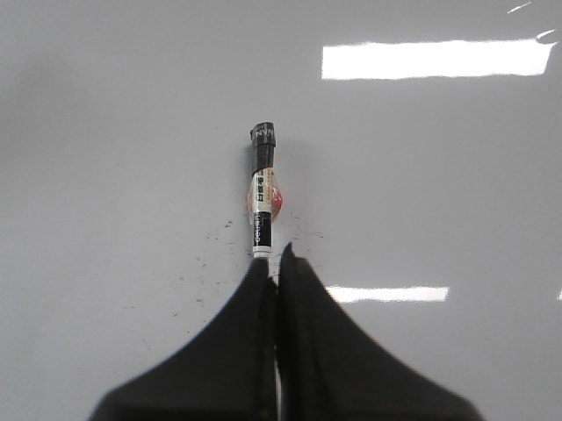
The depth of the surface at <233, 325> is 3.3 inches.
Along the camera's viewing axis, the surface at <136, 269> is 14.1 inches out.
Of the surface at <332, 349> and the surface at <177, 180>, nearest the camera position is the surface at <332, 349>.
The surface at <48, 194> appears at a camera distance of 14.8 inches.
